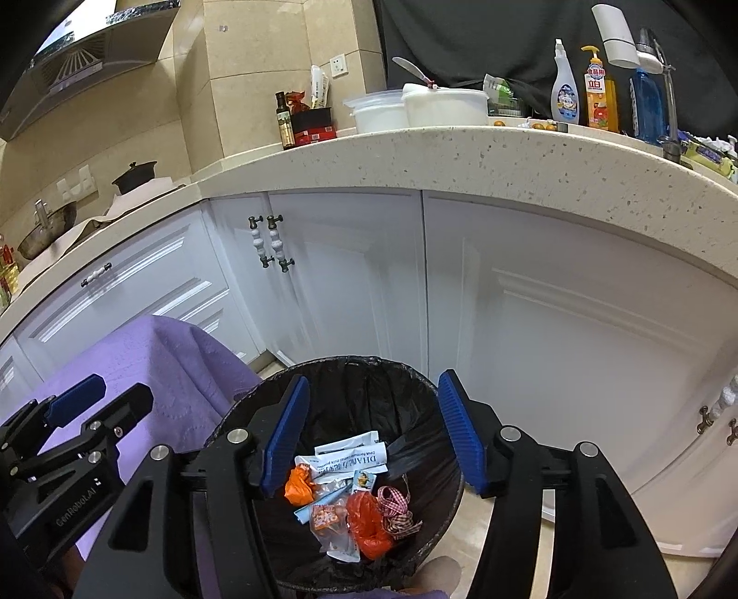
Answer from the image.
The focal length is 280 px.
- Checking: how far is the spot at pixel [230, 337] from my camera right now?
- Roughly 37.4 inches.
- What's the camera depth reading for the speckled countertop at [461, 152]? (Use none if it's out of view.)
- 7.9 inches, roughly.
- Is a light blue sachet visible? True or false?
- True.
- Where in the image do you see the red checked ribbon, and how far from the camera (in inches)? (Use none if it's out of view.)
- [397, 507], 10.6 inches
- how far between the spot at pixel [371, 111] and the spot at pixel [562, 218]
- My estimate is 23.4 inches.
